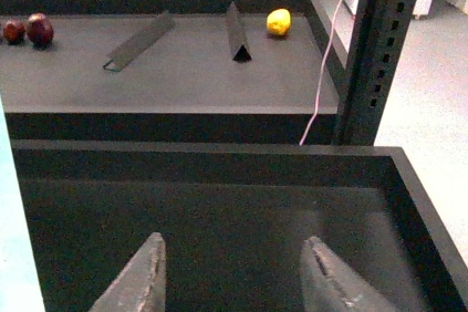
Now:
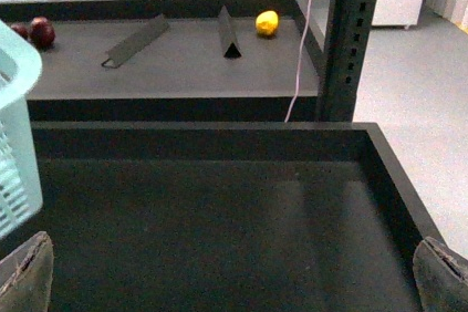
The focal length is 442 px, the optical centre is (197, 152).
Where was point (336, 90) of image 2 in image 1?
[360, 111]
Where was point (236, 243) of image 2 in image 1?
[250, 287]
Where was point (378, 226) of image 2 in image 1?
[405, 267]
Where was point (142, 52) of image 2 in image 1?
[146, 53]
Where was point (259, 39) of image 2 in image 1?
[270, 39]
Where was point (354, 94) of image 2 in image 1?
[379, 118]
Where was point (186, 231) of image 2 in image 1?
[196, 271]
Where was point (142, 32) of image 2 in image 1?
[146, 30]
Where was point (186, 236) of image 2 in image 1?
[196, 276]
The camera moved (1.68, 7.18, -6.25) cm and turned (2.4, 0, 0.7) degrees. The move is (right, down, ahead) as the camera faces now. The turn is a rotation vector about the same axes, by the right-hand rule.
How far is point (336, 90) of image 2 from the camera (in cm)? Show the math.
Match in image 1: (360, 111)
Lens distortion: small
Without the rotation = (360, 111) rotated by (-2.4, 0, -0.7) degrees = (359, 128)
Disparity in y = 128 - 90 = 38 px
Pixels from centre = 128 - 152 = -24 px
Depth = (focal length * move down - pixels from centre * move ahead) / disparity = (442 * 7.18 - (-24) * (-6.25)) / 38 = (3173.56 - 150) / 38 = 3023.56 / 38 = 79.6 cm
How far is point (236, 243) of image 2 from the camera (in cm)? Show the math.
Match in image 1: (250, 287)
Lens distortion: small
Without the rotation = (250, 287) rotated by (-2.4, 0, -0.7) degrees = (253, 307)
Disparity in y = 307 - 243 = 64 px
Pixels from centre = 307 - 152 = 155 px
Depth = (focal length * move down - pixels from centre * move ahead) / disparity = (442 * 7.18 - 155 * (-6.25)) / 64 = (3173.56 - (-968.75)) / 64 = 4142.31 / 64 = 64.7 cm
